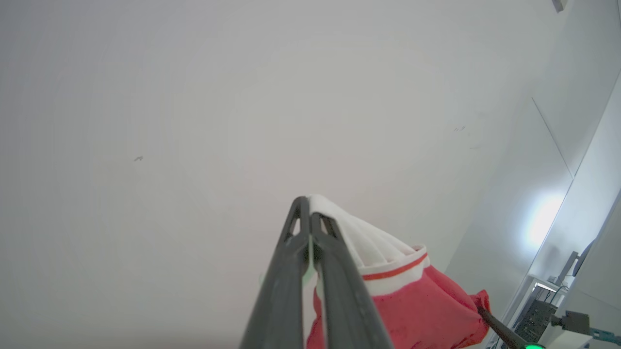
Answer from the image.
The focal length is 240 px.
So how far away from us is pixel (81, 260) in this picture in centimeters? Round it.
29 cm

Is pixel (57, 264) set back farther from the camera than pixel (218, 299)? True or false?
false

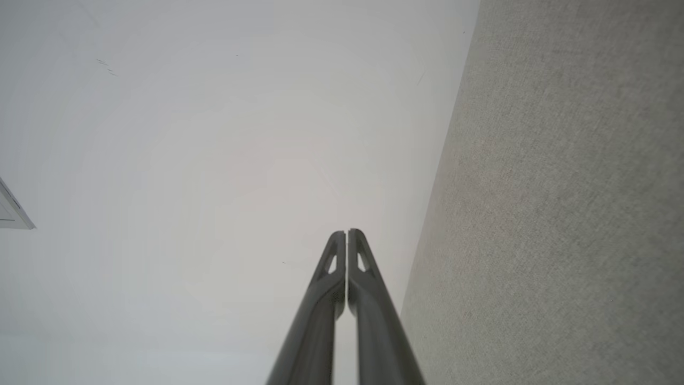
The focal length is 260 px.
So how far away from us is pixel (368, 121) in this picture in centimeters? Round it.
55 cm

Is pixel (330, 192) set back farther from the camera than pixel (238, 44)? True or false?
true

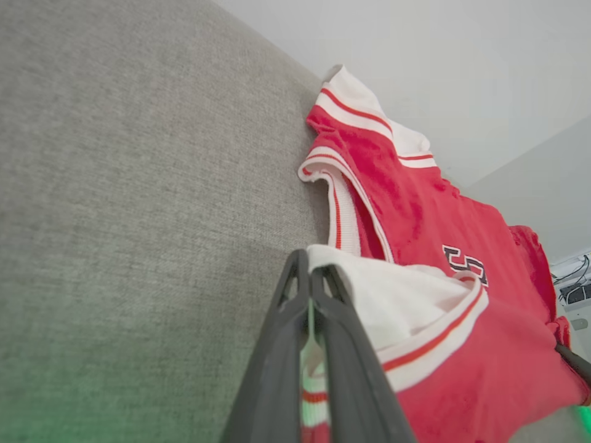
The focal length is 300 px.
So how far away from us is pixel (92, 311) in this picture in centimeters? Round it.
9 cm

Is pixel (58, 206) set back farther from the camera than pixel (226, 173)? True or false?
false

